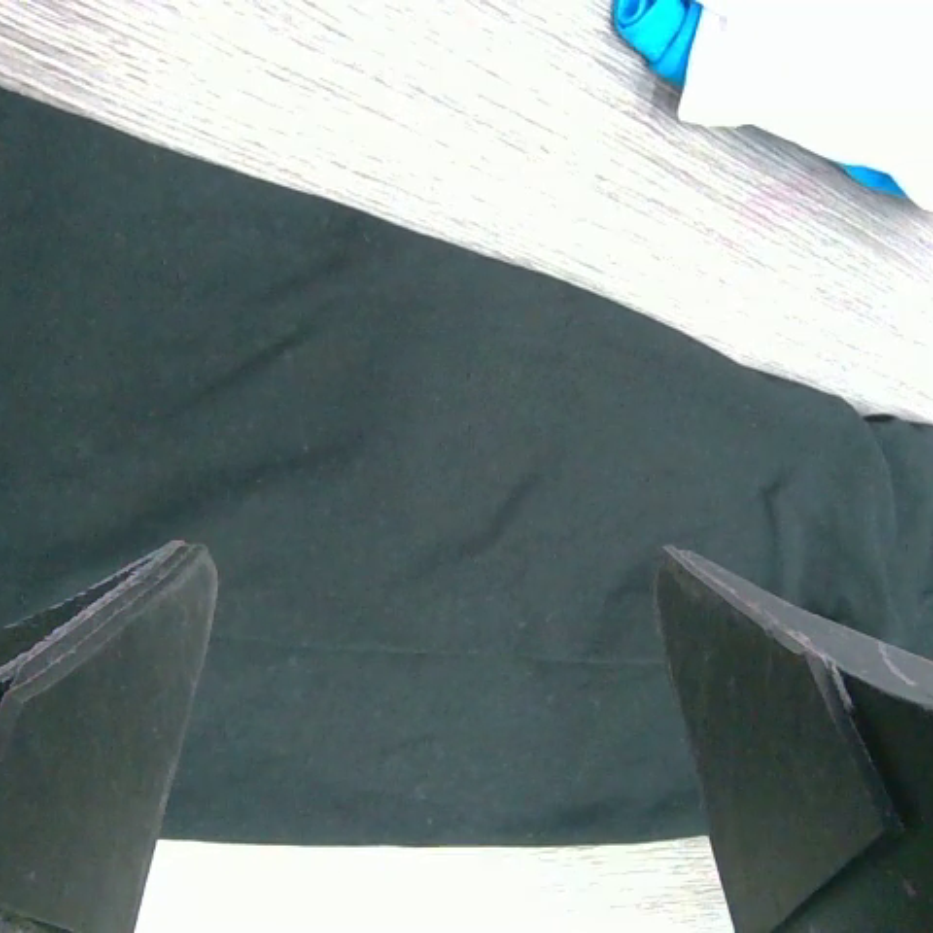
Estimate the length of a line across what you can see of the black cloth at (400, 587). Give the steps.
True span ≈ 21.1 cm
Edge pixels: (312, 843), (510, 268)
Span in the image = √((510 - 312)² + (843 - 268)²) = 608 px
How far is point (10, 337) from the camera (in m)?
0.203
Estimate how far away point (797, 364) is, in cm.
35.2
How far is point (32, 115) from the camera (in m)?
0.196
